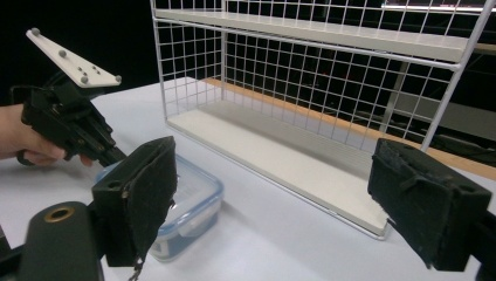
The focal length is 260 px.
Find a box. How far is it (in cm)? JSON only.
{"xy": [191, 196], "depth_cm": 24.9}
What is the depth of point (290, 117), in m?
0.49
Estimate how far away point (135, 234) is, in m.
0.07
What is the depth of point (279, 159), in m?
0.38
